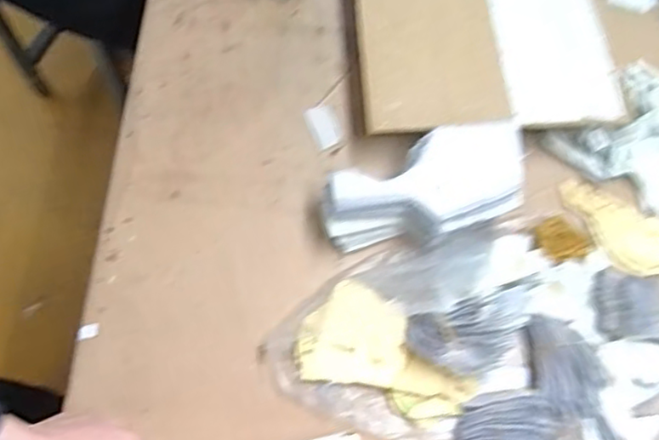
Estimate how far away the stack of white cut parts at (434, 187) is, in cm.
63.2
